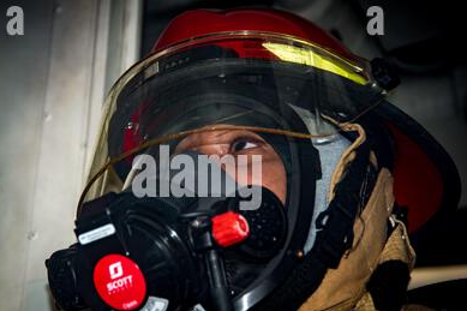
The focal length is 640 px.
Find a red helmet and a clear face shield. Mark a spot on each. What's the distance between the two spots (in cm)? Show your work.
Red helmet: pixel (273, 93), depth ≈ 61.8 cm
Clear face shield: pixel (227, 107), depth ≈ 61.8 cm
Gap across the image ≈ 4.6 cm
Depth gap = 61.8 - 61.8 = 0.0 cm
Distance = √(gap across the image² + depth gap²) = √(4.6² + 0.0²) = 4.6 cm
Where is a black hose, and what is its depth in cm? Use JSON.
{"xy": [223, 305], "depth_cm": 49.8}
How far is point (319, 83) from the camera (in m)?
0.624
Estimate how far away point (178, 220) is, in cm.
52.6
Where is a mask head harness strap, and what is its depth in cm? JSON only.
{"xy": [319, 252], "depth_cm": 57.0}
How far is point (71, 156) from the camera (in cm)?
78.7
